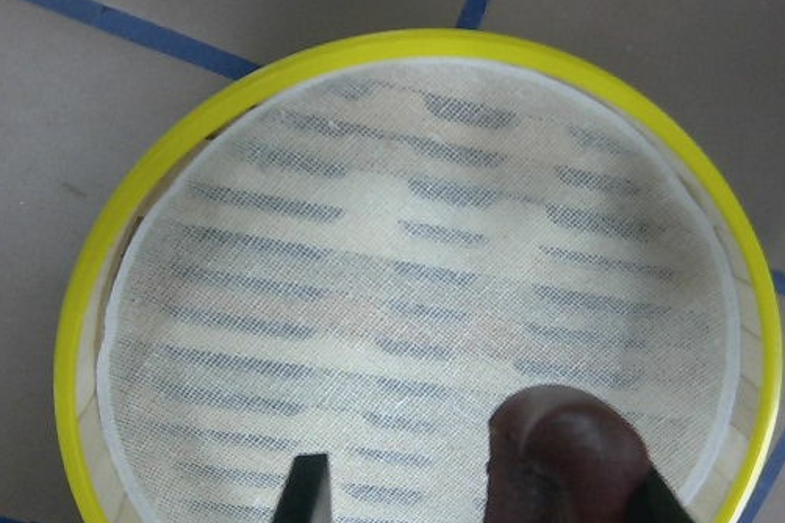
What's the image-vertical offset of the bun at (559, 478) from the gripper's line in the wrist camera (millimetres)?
Up by 7 mm.
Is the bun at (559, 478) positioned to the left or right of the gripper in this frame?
Right.
